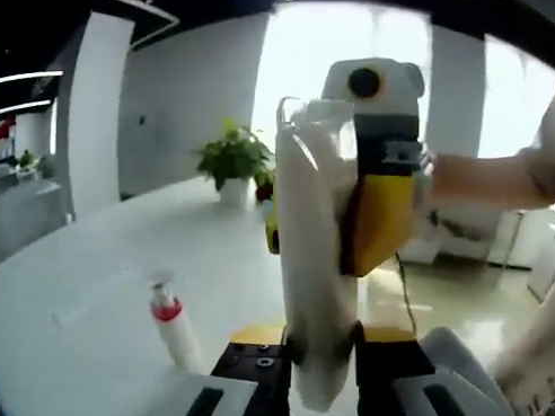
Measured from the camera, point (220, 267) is 2 feet away.
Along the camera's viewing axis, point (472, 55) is 5 feet out.
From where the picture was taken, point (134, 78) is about 9 feet away.
